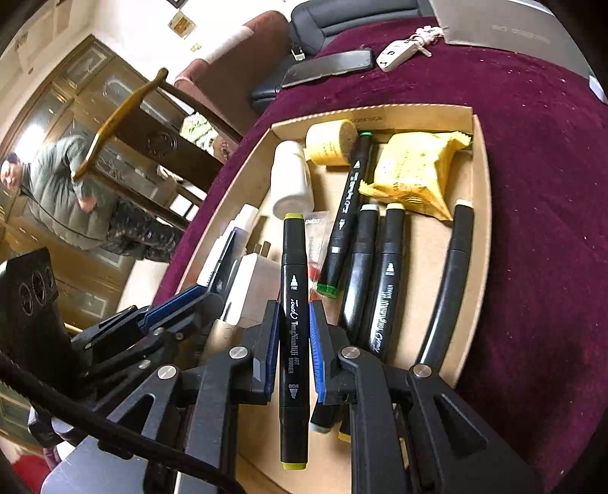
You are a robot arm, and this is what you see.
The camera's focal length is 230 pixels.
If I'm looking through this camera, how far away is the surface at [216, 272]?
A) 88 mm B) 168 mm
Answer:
B
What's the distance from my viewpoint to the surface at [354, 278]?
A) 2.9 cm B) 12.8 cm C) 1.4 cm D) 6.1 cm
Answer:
B
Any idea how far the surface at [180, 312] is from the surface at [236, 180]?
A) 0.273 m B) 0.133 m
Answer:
B
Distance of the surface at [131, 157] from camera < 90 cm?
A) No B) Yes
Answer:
A
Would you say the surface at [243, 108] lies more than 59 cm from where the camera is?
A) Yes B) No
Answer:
A
